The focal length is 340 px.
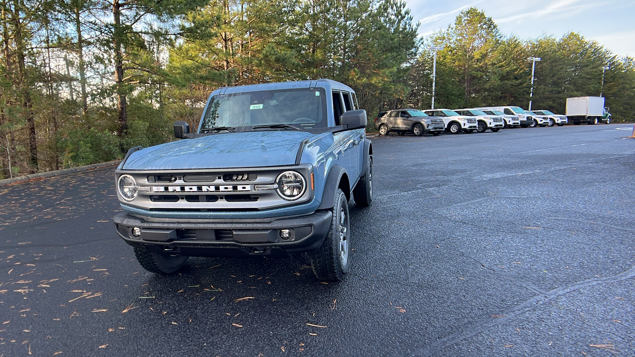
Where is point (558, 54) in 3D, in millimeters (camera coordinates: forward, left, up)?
(50562, -35669, 18290)

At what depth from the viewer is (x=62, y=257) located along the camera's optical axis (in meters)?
4.02

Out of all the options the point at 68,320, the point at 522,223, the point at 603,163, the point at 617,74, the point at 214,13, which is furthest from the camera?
the point at 617,74

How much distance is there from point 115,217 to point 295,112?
2.16 meters

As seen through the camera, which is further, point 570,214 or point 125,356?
point 570,214

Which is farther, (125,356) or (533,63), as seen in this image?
(533,63)

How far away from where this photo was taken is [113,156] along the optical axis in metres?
12.9

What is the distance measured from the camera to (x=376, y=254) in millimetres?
3861

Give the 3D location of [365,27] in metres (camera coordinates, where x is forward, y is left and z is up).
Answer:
(21.50, -3.03, 9.50)

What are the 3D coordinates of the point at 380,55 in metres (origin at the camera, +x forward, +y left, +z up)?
(22.23, -4.09, 8.02)

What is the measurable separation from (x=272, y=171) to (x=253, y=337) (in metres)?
1.20

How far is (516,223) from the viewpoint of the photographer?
4750 millimetres

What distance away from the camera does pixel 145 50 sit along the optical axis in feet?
44.0

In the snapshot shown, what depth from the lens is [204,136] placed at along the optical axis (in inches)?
150

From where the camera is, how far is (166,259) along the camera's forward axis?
3375 mm

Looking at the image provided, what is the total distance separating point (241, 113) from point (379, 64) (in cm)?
2015

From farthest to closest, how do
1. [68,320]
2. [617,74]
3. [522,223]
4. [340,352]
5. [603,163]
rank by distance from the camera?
[617,74] → [603,163] → [522,223] → [68,320] → [340,352]

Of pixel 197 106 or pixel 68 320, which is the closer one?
pixel 68 320

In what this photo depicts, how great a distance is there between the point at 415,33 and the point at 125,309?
29.5 m

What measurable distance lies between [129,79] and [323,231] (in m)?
13.9

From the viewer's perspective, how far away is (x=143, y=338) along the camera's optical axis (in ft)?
8.13

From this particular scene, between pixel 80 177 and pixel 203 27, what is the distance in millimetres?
7799

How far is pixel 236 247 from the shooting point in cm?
254
